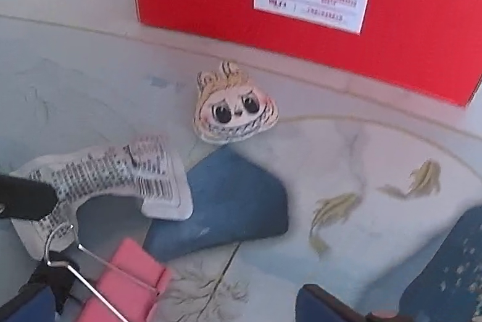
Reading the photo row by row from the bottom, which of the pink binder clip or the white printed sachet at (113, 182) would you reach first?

The pink binder clip.

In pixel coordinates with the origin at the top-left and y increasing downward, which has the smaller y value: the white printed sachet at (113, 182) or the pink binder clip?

The white printed sachet.

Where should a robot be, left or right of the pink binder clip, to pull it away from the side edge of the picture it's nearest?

Right.

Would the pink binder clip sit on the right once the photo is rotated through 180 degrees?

Yes.

